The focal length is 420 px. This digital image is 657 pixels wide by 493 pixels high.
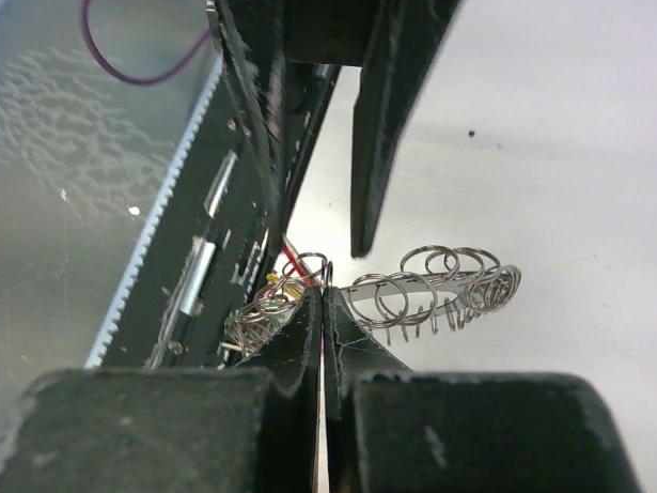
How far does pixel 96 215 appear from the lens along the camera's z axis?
42.3cm

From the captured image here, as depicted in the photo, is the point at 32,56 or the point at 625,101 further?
the point at 32,56

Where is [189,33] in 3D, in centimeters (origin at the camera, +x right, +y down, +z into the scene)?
(-16.4, -25.1, 48.9)

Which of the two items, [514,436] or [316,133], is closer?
[514,436]

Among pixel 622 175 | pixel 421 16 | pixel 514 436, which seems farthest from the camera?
pixel 622 175

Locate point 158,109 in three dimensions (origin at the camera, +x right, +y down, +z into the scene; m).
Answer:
(-0.187, -0.151, 0.458)

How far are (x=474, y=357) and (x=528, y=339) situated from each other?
46 mm

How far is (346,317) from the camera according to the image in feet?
0.361

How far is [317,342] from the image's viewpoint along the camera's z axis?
0.094 meters

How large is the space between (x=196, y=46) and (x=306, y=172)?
217 millimetres

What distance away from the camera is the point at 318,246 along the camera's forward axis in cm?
38.7

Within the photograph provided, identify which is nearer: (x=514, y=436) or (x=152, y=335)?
(x=514, y=436)

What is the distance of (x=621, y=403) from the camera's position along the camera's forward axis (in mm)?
315

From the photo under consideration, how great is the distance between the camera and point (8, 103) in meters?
0.489

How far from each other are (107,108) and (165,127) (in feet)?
0.263

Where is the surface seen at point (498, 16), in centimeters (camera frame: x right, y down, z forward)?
(18.2, -24.6, 44.2)

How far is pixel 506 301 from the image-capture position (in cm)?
34.4

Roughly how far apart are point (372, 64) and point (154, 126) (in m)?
0.390

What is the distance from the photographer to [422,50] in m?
0.111

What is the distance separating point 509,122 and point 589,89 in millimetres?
85

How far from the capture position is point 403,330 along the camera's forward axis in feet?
1.150

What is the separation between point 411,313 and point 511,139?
0.636 feet

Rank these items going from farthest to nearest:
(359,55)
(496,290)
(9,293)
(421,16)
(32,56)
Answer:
(32,56) > (9,293) > (496,290) > (359,55) > (421,16)
